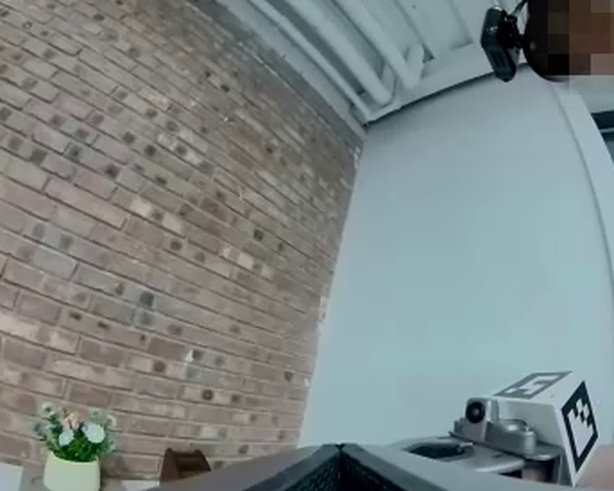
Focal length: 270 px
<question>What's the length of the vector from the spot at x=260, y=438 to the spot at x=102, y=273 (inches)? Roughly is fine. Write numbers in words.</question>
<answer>thirty inches</answer>
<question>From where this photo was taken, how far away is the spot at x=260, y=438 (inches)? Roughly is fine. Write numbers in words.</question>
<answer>thirty-two inches</answer>
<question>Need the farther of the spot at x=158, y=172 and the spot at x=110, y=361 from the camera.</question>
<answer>the spot at x=158, y=172</answer>
